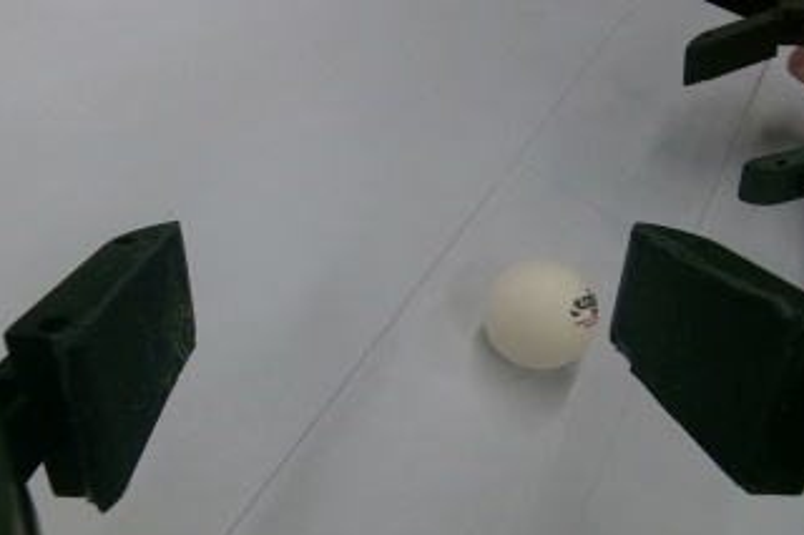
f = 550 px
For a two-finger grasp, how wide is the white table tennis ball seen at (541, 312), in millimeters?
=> 37 millimeters
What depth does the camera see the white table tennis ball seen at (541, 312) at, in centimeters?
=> 18.2 centimeters
